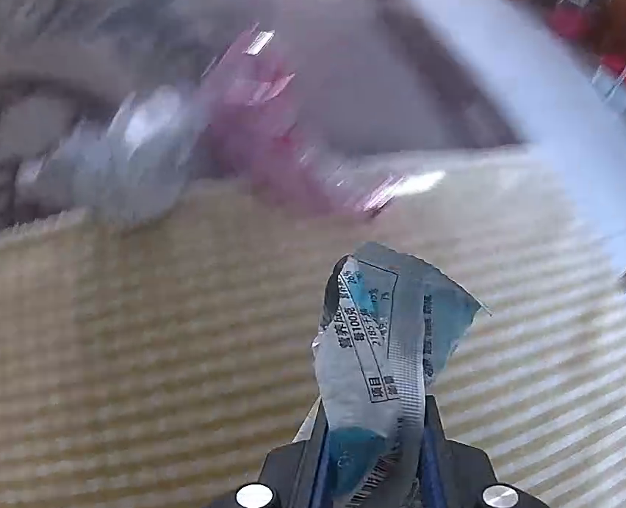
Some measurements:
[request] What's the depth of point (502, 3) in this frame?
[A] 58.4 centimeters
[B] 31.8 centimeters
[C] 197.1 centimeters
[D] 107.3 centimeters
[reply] C
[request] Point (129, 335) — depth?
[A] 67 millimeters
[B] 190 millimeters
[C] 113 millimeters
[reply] B
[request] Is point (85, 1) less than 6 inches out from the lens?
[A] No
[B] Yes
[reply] A
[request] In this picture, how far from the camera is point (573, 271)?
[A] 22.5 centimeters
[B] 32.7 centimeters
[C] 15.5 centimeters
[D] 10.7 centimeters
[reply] A
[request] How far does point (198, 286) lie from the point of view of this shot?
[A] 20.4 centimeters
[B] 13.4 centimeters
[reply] A
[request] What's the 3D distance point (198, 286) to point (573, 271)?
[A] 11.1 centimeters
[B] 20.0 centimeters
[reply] B
